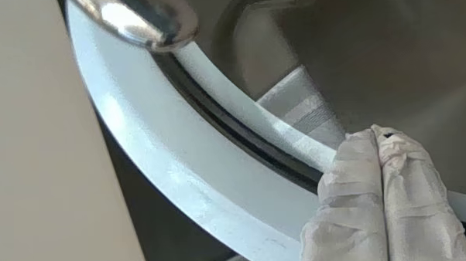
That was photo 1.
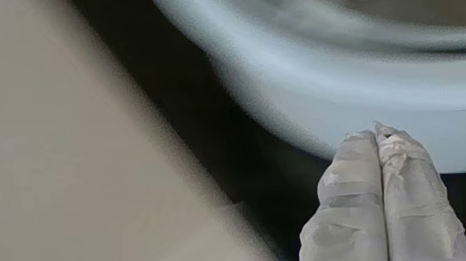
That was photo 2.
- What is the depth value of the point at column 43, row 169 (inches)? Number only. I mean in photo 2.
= 14.9
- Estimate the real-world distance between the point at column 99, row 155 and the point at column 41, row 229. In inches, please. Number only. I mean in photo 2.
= 2.4
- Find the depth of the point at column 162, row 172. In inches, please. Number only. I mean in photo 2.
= 14.2
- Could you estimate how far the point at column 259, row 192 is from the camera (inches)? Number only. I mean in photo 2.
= 13.2
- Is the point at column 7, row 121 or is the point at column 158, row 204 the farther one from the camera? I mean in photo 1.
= point at column 7, row 121
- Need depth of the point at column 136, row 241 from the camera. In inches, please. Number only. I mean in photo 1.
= 12.4
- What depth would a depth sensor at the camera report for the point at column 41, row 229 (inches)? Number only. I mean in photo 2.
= 14.3
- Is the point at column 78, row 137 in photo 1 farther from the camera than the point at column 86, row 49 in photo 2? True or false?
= False.
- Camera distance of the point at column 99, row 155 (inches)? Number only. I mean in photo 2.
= 14.8
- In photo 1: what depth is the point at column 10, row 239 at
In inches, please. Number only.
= 13.3
